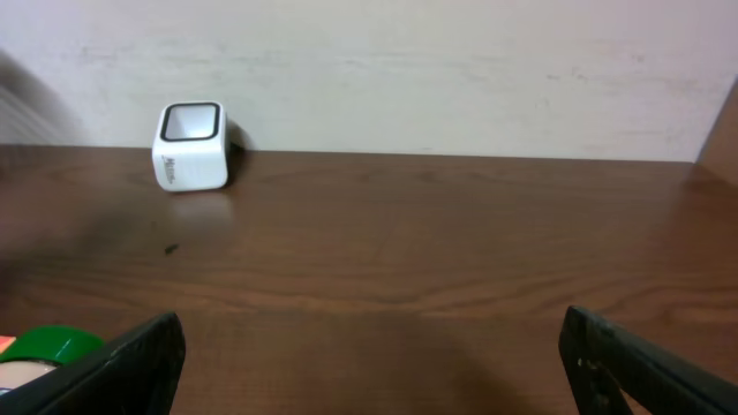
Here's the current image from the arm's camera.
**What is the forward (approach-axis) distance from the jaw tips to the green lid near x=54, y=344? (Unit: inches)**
That'd be 3.4 inches.

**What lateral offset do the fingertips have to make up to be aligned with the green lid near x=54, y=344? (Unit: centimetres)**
Something like 17.6 centimetres to the left.

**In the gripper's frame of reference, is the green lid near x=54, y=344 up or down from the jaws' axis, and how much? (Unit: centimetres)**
It's 8.7 centimetres down in the gripper's frame.

